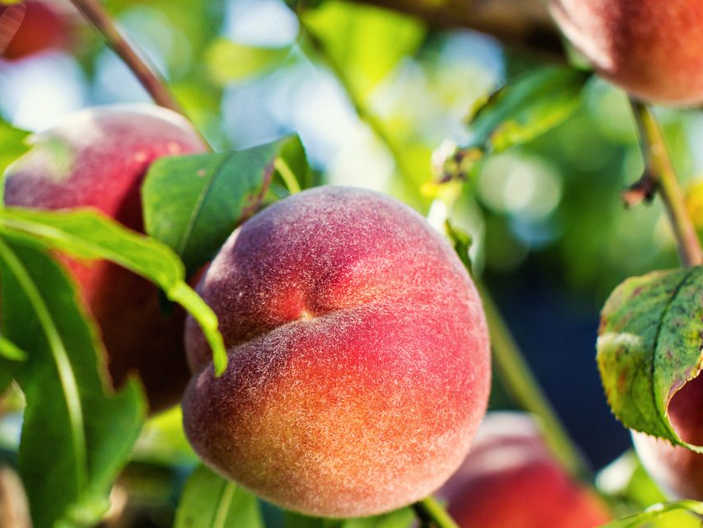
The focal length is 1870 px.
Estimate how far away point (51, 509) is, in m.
0.343
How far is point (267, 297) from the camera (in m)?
0.402
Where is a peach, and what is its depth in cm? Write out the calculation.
Pixel: (338, 354)
Opposite edges: (324, 513), (355, 189)
Span in pixels = √((355 − 324)² + (513 − 189)²) = 325 px
Real span ≈ 7.0 cm
Depth = focal length × real span ÷ span in pixels = 1870 × 7.0 ÷ 325 = 40.3 cm
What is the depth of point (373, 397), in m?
0.396
